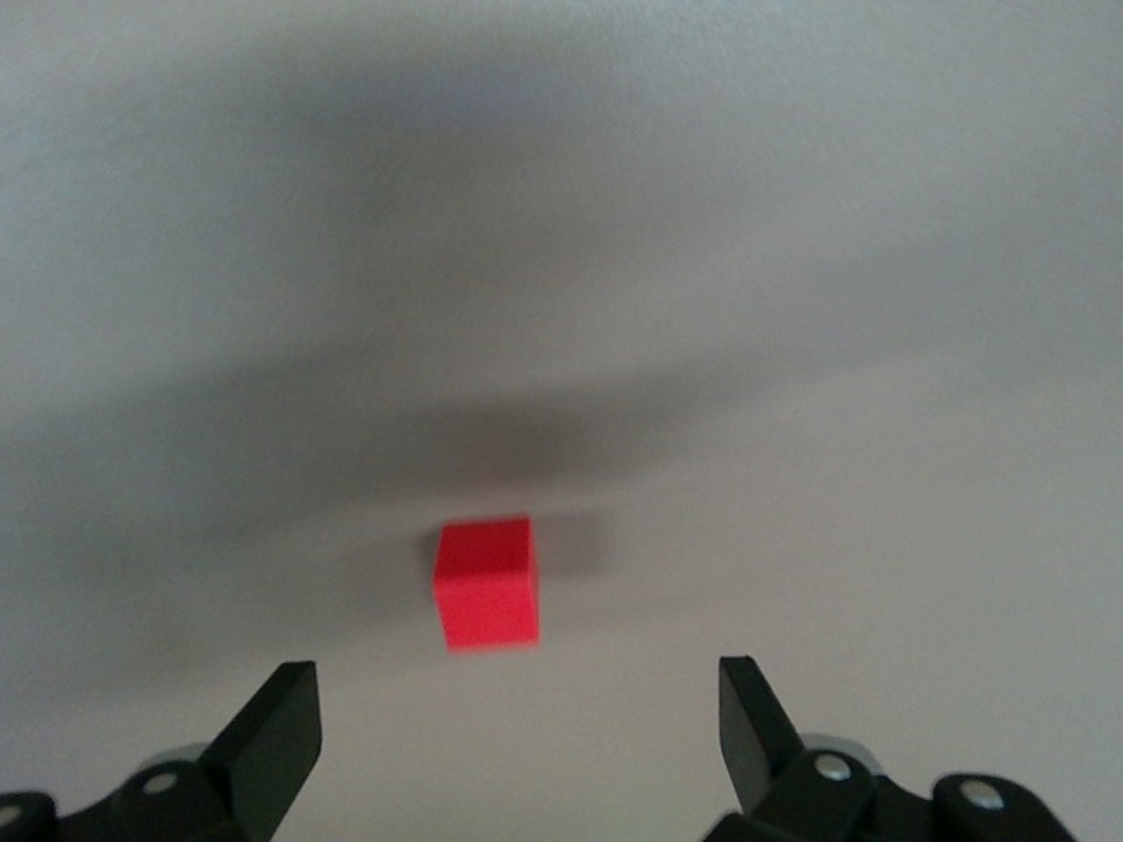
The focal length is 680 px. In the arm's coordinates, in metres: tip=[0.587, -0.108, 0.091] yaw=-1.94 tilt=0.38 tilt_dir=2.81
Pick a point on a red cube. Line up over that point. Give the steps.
Red cube: at (485, 579)
Where the gripper would land: (528, 459)
Offset right in the picture ≈ -0.016 m
Offset up in the picture ≈ -0.030 m
Picture right, in the arm's axes = (cos(yaw), sin(yaw)) = (cos(-1.94), sin(-1.94)) = (-0.361, -0.933)
Picture up, in the arm's axes = (-sin(yaw), cos(yaw)) = (0.933, -0.361)
Move = offset right × picture right + offset up × picture up = -0.016 × (-0.361, -0.933) + (-0.030) × (0.933, -0.361) = (-0.022, 0.026) m
Goal = tip + move = (0.587, -0.108) + (-0.022, 0.026) = (0.565, -0.082) m
Length of the move = √((-0.022)² + 0.026²) = 0.034 m
Lined up before the move (within 0.02 m)? 0.034 ≥ 0.02, so no
